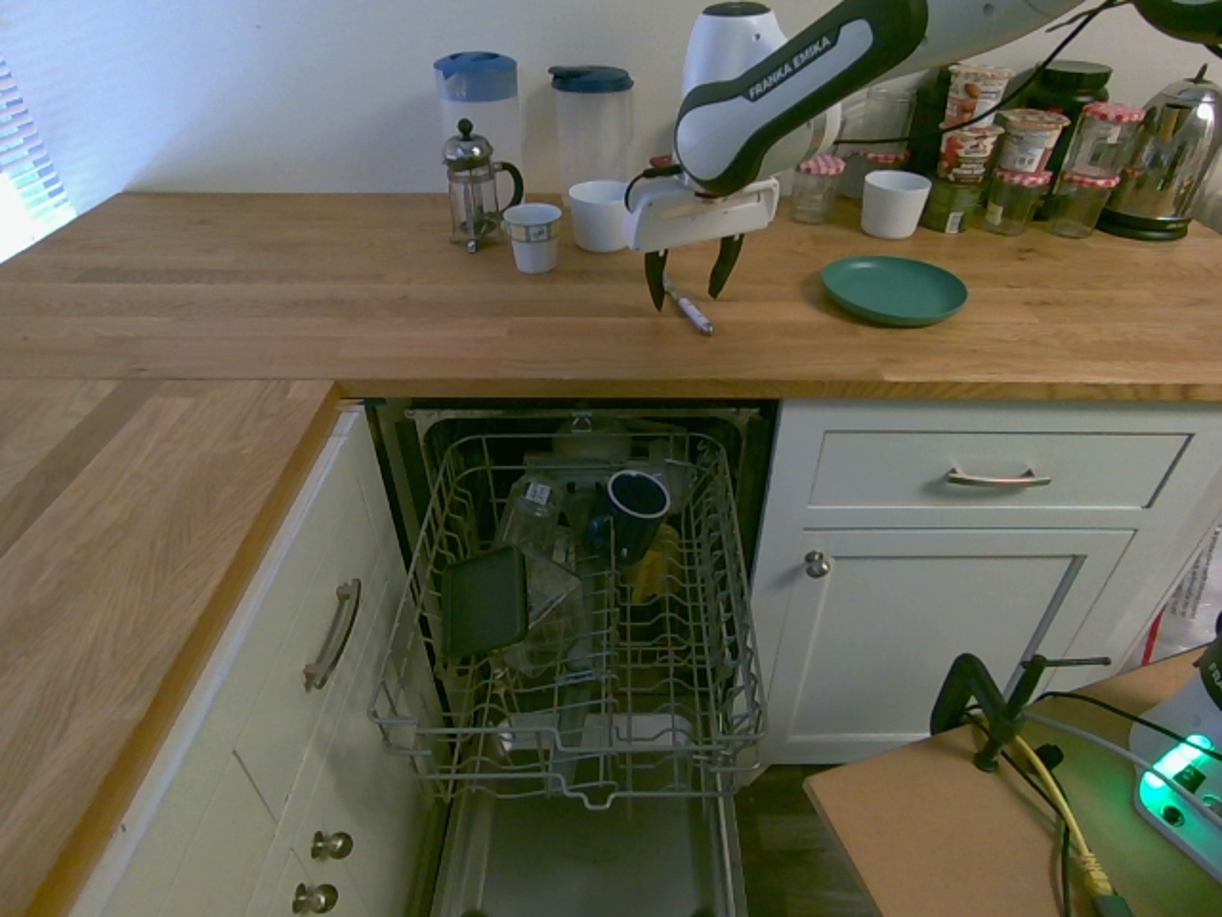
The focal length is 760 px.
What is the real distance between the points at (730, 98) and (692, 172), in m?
0.077
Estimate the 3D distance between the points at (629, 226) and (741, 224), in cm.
15.0
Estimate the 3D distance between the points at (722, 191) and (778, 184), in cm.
20.9
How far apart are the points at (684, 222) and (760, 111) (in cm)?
24.3
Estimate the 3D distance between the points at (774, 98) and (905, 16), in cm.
11.7
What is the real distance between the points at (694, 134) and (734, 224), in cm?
23.9
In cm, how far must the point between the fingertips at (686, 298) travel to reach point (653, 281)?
6.8
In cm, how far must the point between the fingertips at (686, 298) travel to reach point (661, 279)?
6.9
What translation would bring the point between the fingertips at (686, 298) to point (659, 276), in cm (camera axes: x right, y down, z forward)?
-3.9, -1.5, -6.4
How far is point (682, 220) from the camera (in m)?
0.880
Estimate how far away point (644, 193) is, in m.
0.840
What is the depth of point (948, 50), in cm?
56.6
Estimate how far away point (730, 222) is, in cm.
91.3
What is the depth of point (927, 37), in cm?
55.4
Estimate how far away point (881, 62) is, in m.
0.569
